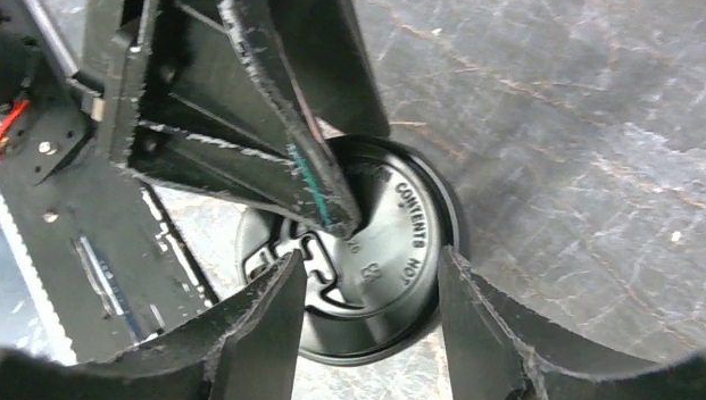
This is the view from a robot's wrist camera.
- Tell me the distance from the viewpoint to point x=136, y=47. Answer in centimetres. Reply in plain English.
- That's 13.2 cm.
- How much distance separates the camera from point x=6, y=334 in centimetres? Reply in plain English.
- About 38.9 cm from the camera.
- closest to cam between point x=581, y=210 and point x=200, y=240? Reply in plain English.
- Point x=581, y=210 is in front.
- distance camera point x=240, y=102
Answer in centimetres. Reply in plain English.
- It's about 15.1 cm away.
- Is point x=94, y=88 more remote from the camera than point x=683, y=251? (Y/N)
- N
- Please compute the straight-line distance between point x=240, y=102 and point x=136, y=47. Answer in centimetres. Reply in plain English.
- Roughly 3.2 cm.
- Determine the distance from point x=6, y=334 to point x=200, y=240. Answer in centimetres. Reply in plain English.
- 19.0 cm or so.
